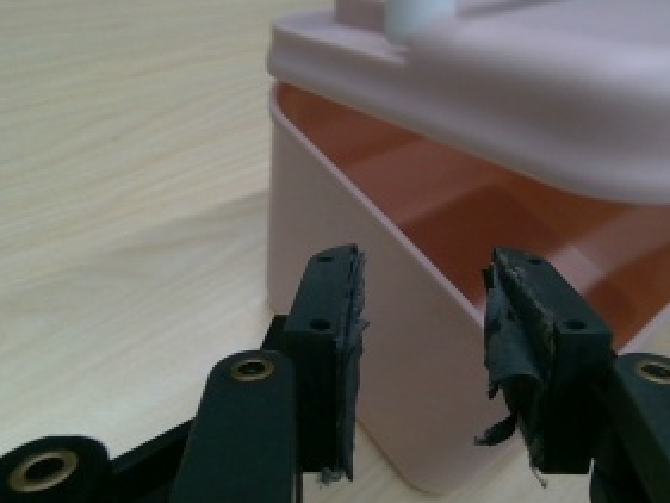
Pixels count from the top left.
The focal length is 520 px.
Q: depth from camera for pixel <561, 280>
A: 8.8 cm
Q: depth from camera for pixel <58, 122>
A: 36.0 cm
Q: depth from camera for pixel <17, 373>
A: 24.6 cm
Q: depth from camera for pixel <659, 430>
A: 5.5 cm
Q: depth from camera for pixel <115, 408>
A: 24.2 cm
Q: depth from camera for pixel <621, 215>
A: 31.6 cm
